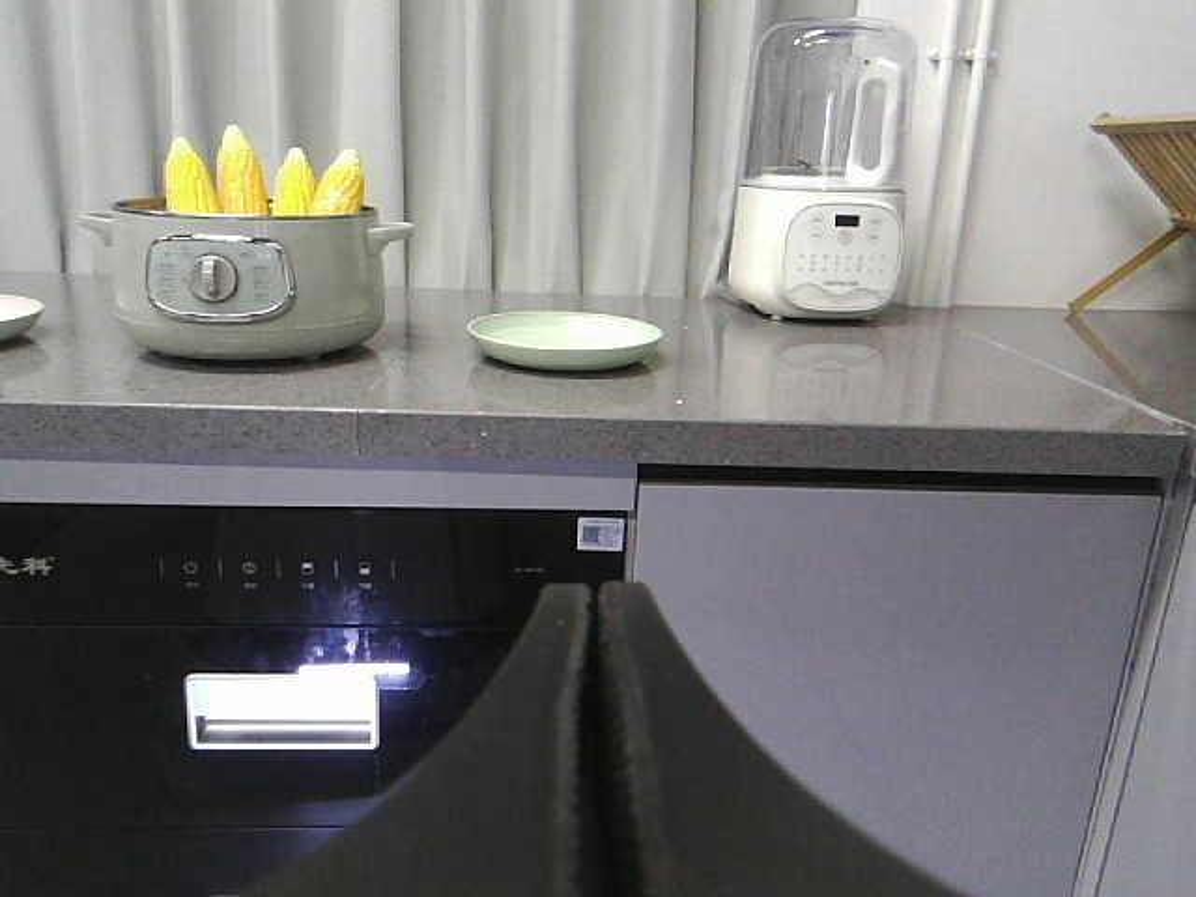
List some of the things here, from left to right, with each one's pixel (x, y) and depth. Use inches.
1. white bowl: [17, 313]; 35.4 in
2. yellow corn cob: [189, 185]; 36.1 in
3. gray cooking pot: [189, 284]; 31.0 in
4. black built-in oven: [195, 699]; 32.1 in
5. yellow corn cob: [240, 176]; 37.4 in
6. yellow corn cob: [296, 178]; 37.8 in
7. yellow corn cob: [341, 189]; 36.0 in
8. green plate: [531, 339]; 38.7 in
9. white blender: [817, 227]; 45.0 in

